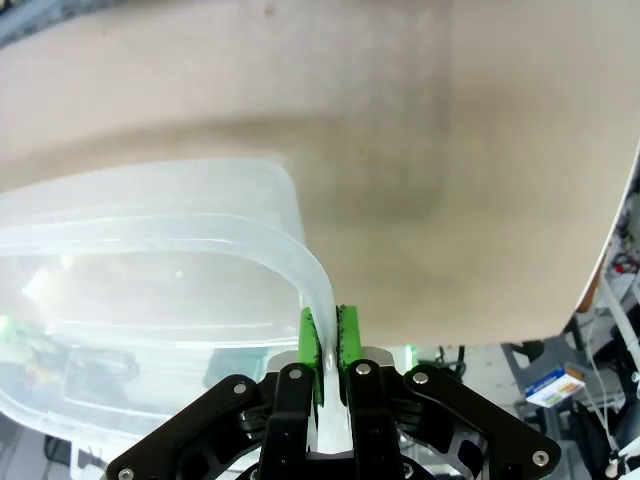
The range from the camera to the spot at pixel (451, 90) is 6.4 inches.
The estimated depth of the spot at pixel (603, 299) from the camera is 52.9 inches.
In this image, the depth of the spot at pixel (150, 146) is roughly 7.7 inches.
The 3D distance between the spot at pixel (150, 146) and the spot at pixel (451, 90) comes to 6.8 inches.
Of the two, the spot at pixel (537, 403) and the spot at pixel (565, 189), the one nearest the camera is the spot at pixel (565, 189).
In this image, the depth of the spot at pixel (460, 116) is roughly 6.7 inches.
In this image, the depth of the spot at pixel (387, 35) is roughly 5.9 inches.
